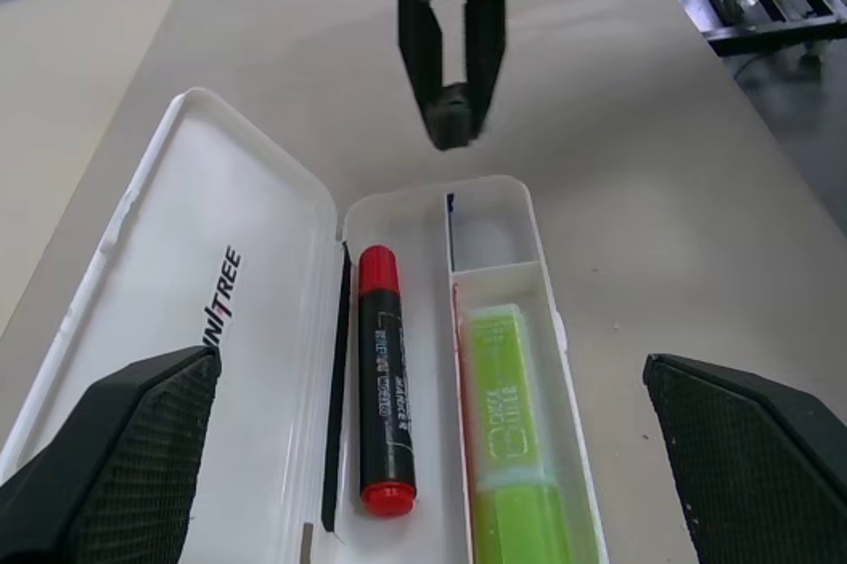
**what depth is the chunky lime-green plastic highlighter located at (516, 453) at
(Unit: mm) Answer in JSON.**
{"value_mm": 214}

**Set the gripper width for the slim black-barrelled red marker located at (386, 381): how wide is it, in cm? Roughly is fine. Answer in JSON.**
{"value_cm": 2}

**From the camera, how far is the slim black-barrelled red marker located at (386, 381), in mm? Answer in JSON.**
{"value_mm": 241}

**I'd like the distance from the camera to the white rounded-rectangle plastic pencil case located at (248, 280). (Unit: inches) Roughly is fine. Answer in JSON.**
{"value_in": 10}

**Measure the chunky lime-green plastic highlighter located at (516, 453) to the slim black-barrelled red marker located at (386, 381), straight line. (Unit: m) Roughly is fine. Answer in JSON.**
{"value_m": 0.06}

